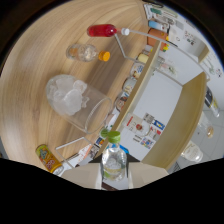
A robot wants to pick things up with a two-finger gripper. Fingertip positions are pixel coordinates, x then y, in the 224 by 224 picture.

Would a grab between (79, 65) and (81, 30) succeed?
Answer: No

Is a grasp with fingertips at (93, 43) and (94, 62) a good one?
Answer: Yes

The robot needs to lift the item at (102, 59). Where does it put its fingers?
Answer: [[93, 67], [94, 38]]

